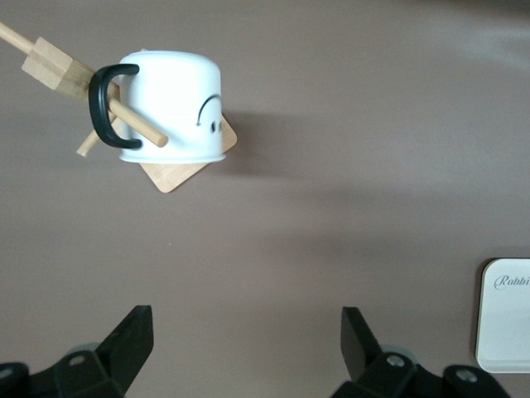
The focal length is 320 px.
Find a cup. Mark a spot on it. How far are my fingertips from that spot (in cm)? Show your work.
Where the fingertips would meet: at (247, 324), depth ≈ 16.4 cm
Cup: at (171, 87), depth ≈ 24.1 cm
Forward = object depth - fingertip depth = 24.1 - 16.4 = 7.7 cm
Right of the fingertips ≈ -6.2 cm
Down from the fingertips ≈ -14.9 cm
Distance = √(forward² + right² + down²) = √(7.7² + (-6.2)² + (-14.9)²) = 17.9 cm
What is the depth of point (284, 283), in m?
0.583
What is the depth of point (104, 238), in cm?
56.3
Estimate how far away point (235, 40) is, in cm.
53.9
